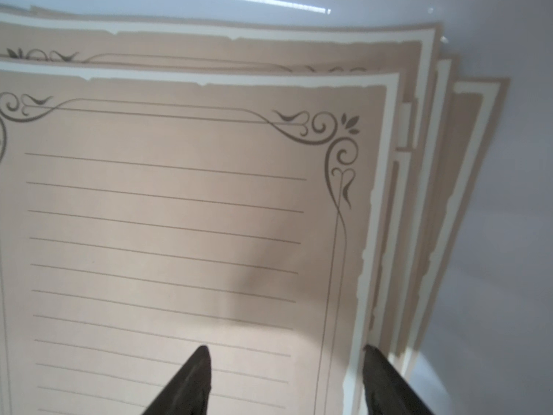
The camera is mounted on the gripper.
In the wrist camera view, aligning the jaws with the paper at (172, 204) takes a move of 4.8 cm left and 4.6 cm up.
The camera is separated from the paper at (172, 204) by 10.3 cm.
